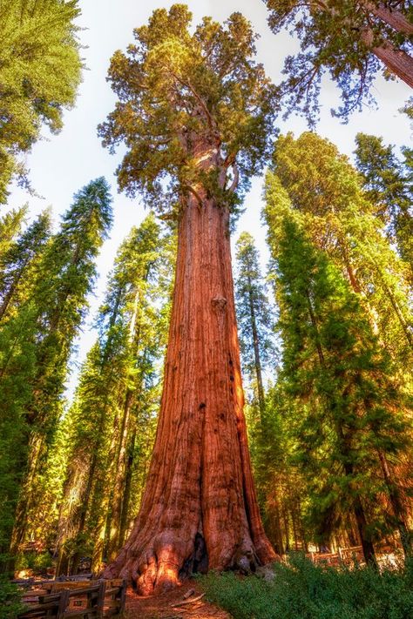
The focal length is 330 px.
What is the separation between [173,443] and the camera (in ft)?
22.0

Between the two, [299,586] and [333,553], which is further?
[333,553]

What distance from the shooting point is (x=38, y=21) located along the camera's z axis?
13.0 meters

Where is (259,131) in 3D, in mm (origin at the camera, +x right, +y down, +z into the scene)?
(1491, -5053, 9422)

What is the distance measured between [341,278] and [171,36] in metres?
11.9

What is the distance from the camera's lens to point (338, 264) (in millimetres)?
17188

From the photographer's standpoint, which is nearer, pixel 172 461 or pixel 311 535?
pixel 172 461

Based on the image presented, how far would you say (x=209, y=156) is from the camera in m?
11.3

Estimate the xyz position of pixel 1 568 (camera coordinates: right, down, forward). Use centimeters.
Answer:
(-644, 813, 1046)

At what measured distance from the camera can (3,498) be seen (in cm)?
952

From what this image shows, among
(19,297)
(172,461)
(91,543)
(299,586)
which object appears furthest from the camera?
(19,297)

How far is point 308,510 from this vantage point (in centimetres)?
930

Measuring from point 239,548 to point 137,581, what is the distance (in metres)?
1.71

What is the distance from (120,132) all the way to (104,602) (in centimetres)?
1461

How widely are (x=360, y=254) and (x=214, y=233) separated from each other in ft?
30.4

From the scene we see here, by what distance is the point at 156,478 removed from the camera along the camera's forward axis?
21.8 feet

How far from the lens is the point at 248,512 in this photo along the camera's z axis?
644 cm

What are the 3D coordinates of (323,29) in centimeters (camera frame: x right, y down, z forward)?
(266, -637, 756)

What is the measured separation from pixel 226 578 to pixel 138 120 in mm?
13436

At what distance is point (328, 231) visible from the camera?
18.0m

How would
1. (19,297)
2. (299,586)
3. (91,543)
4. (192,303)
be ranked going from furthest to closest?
(19,297) → (91,543) → (192,303) → (299,586)

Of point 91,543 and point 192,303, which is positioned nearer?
point 192,303

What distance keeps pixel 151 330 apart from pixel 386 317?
1156 centimetres
